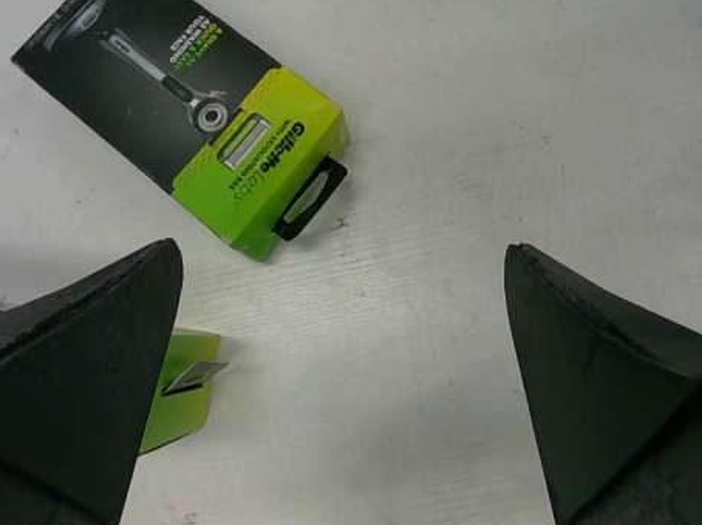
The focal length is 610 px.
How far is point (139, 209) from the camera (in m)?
0.386
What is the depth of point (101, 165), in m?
0.395
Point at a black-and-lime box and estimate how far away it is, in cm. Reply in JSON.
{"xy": [224, 128], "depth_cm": 33.9}
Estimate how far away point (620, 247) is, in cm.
35.8
